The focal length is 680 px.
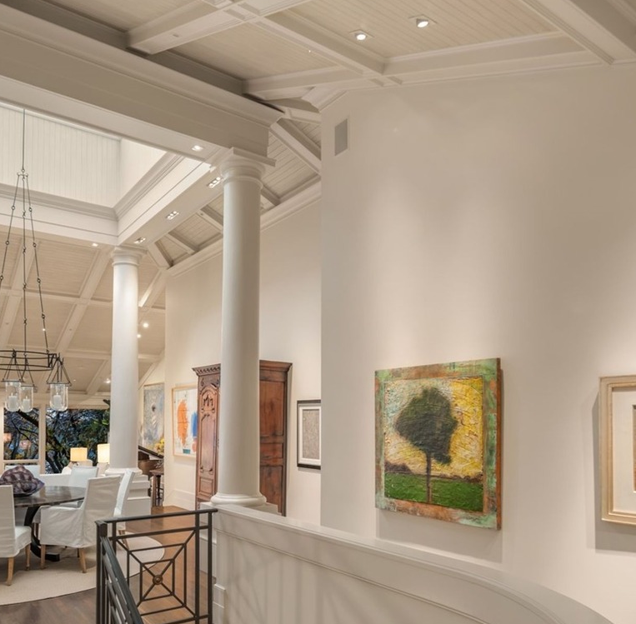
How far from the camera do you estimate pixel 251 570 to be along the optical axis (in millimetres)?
4699

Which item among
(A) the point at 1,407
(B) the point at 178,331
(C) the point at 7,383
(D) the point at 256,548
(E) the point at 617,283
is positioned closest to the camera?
(E) the point at 617,283

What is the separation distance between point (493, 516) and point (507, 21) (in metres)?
3.02

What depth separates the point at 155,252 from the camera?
11883mm

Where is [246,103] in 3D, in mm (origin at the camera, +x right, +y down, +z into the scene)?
(-606, -1736, 5698)

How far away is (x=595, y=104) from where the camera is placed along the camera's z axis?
13.7 ft

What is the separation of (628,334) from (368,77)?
7.98 ft

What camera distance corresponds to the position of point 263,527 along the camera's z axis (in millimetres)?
4583

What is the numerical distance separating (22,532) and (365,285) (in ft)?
12.8

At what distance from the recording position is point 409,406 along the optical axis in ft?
16.5

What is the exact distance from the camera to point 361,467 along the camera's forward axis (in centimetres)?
551

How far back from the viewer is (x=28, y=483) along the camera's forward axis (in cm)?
706

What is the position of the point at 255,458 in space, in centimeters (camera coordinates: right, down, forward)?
(-52, 121, 551)

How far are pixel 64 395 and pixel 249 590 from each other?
3455 millimetres

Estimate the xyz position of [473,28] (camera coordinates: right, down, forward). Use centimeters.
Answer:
(93, -169, 419)

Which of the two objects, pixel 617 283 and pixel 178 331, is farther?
pixel 178 331

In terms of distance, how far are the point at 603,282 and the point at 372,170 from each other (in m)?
2.33

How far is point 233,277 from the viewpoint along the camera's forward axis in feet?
18.5

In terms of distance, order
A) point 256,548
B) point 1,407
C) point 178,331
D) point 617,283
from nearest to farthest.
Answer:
1. point 617,283
2. point 256,548
3. point 178,331
4. point 1,407

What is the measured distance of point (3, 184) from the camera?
874 centimetres

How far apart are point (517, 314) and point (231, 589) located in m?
2.82

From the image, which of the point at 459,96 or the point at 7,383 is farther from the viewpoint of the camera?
the point at 7,383

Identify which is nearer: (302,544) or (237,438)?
(302,544)
